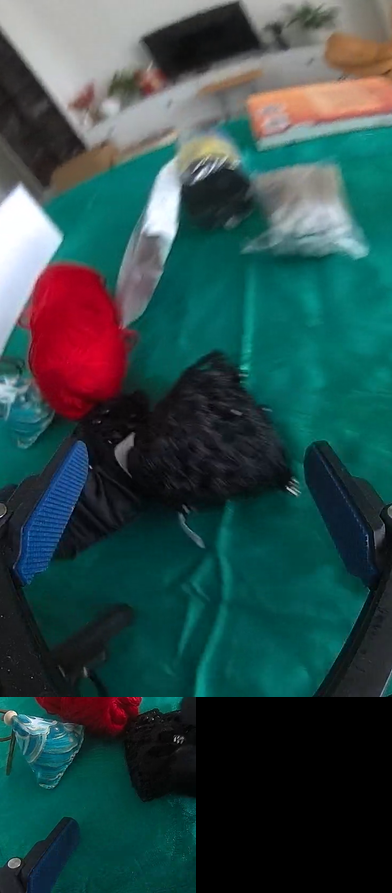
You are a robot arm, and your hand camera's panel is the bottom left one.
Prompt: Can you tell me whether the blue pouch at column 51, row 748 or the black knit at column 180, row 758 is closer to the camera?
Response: The black knit.

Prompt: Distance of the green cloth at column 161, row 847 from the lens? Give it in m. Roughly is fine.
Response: 0.11m.

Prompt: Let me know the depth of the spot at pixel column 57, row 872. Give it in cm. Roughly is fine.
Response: 10cm.

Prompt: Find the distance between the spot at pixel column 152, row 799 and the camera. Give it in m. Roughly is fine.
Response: 0.12m.

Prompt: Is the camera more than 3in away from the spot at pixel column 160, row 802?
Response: Yes.

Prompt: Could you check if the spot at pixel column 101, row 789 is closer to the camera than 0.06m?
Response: No.

